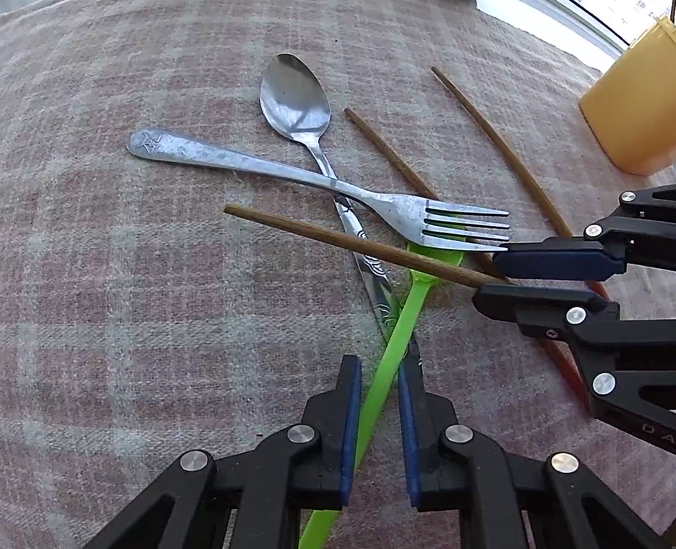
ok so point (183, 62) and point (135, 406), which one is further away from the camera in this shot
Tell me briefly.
Point (183, 62), it's more distant.
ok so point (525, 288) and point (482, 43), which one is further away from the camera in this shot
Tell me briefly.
Point (482, 43), it's more distant.
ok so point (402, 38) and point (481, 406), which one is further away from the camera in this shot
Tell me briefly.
Point (402, 38), it's more distant.
